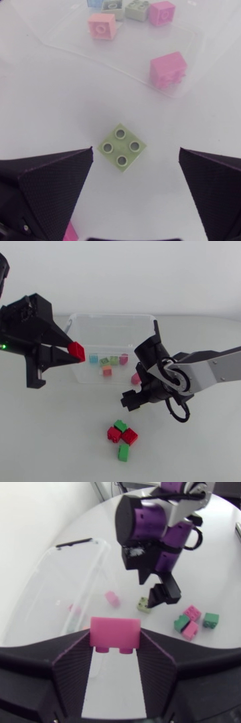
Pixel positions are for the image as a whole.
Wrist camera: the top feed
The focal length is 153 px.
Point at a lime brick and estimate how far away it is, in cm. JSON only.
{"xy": [122, 147], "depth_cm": 12.5}
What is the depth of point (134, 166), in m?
0.138
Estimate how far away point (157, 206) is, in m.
0.125
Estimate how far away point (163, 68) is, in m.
0.135
